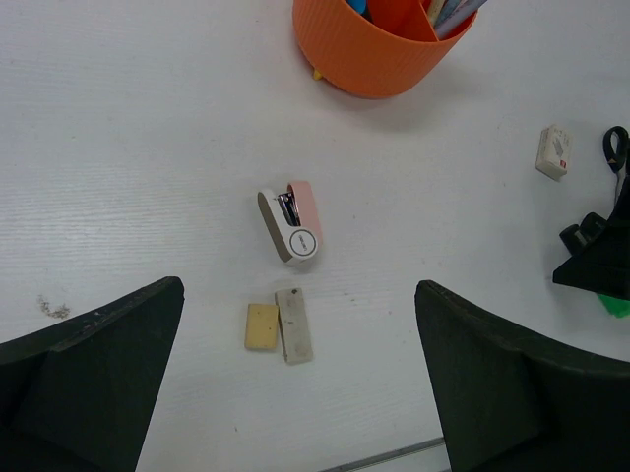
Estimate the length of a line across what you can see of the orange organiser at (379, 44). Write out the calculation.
Physical span ~ 12.6 cm
Edge pixels: (300, 49), (449, 49)
Span in the image = 449 - 300 = 149 px
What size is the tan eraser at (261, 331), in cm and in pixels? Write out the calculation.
Physical span ~ 3.3 cm
Edge pixels: (261, 304), (261, 350)
Span in the image = 350 - 304 = 46 px
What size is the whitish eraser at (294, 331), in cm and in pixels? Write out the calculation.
Physical span ~ 5.5 cm
Edge pixels: (288, 289), (299, 363)
Span in the image = sqrt((299 - 288)**2 + (363 - 289)**2) = 75 px
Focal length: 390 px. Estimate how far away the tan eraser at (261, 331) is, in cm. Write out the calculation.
Distance from the camera = focal length * physical span / span in the image = 390 * 3.3 / 46 = 28.0 cm
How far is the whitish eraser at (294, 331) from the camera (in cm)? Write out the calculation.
Distance from the camera = focal length * physical span / span in the image = 390 * 5.5 / 75 = 28.6 cm
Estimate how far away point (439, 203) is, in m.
0.370
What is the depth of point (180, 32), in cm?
33.3
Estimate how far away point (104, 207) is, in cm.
27.9
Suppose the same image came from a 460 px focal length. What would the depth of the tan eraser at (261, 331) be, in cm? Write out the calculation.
Distance from the camera = focal length * physical span / span in the image = 460 * 3.3 / 46 = 33.0 cm
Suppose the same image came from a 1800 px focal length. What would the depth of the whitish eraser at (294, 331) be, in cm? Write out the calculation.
Distance from the camera = focal length * physical span / span in the image = 1800 * 5.5 / 75 = 132.0 cm
